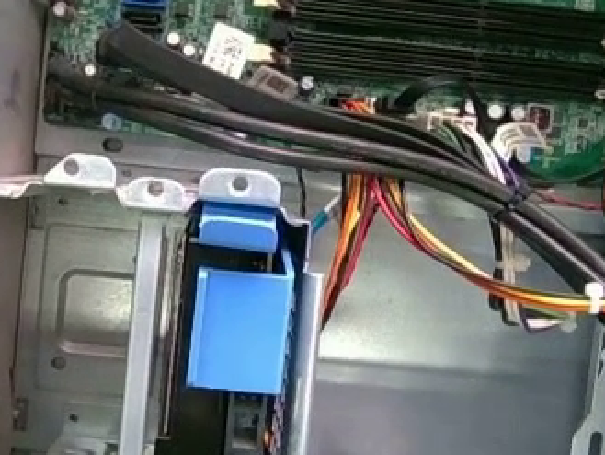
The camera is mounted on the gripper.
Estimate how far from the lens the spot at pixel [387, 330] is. 32.9 cm
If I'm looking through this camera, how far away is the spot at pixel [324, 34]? 29.0 cm
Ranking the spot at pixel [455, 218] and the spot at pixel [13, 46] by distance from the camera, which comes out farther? the spot at pixel [455, 218]
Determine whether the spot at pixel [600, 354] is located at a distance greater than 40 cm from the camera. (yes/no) no
